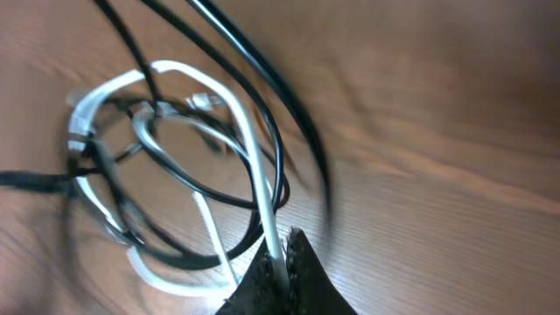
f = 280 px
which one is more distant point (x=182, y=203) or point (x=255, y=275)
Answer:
point (x=182, y=203)
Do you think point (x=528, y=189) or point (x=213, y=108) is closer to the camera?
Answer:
point (x=528, y=189)
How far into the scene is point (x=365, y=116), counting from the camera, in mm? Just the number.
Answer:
284
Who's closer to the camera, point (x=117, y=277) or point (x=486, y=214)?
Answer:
point (x=486, y=214)
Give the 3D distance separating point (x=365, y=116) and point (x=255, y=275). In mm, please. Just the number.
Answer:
246
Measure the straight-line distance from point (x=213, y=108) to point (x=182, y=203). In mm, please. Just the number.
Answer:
118
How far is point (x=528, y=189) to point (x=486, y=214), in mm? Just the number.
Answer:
38
